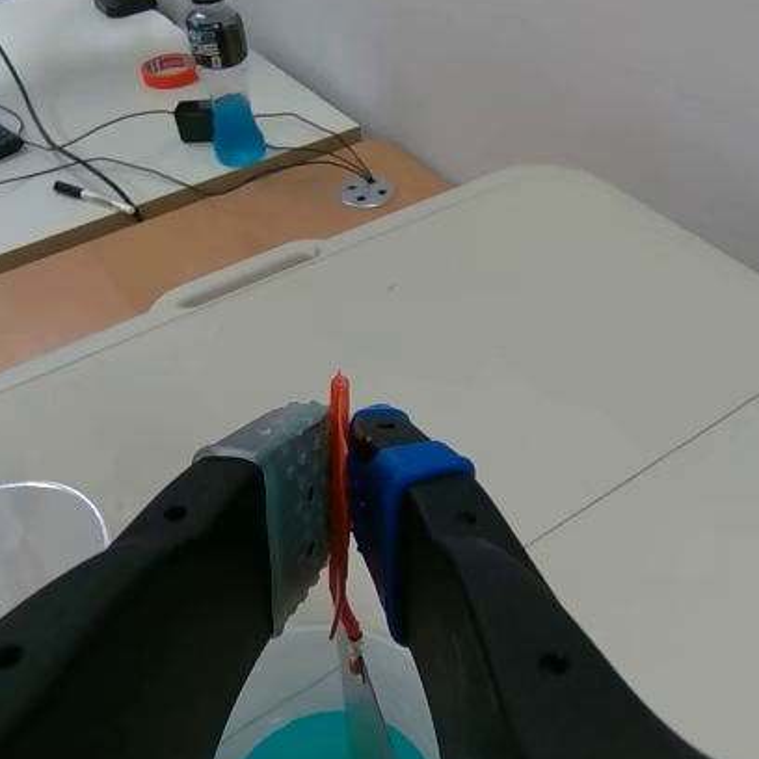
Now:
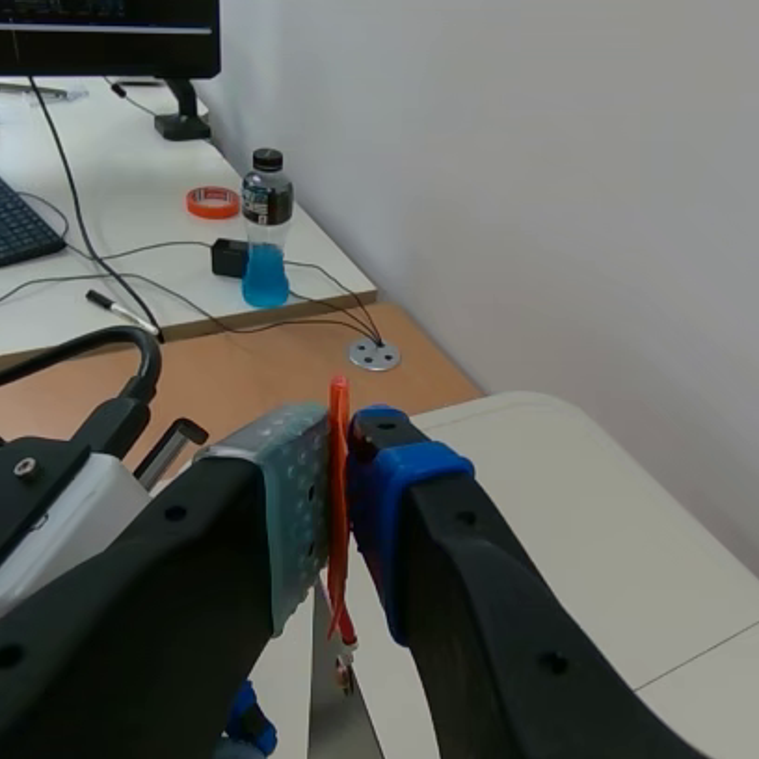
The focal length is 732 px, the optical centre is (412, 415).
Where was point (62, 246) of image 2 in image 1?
[19, 144]
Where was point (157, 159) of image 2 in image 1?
[103, 38]
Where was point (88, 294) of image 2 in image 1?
[55, 186]
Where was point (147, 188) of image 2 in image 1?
[99, 70]
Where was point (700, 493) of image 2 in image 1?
[740, 255]
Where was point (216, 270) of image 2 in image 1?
[185, 138]
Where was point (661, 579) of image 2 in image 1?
[703, 327]
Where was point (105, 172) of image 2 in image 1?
[51, 61]
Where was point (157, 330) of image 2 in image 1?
[133, 208]
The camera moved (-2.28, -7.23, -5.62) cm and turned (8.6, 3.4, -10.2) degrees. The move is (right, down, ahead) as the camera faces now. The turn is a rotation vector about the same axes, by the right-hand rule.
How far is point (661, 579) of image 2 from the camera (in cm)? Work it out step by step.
Same point in image 1: (703, 327)
Lens distortion: small
Corrected for the turn = (703, 327) rotated by (-8.6, -3.4, 10.2) degrees = (655, 485)
Disparity in y = 485 - 579 = -94 px
Pixels from centre = 485 - 415 = 70 px
Depth = (focal length × move down - pixels from centre × move ahead) / disparity = (732 × (-7.23) - 70 × (-5.62)) / (-94) = (-5292.36 - (-393.4)) / (-94) = -4898.96 / (-94) = 52.1 cm
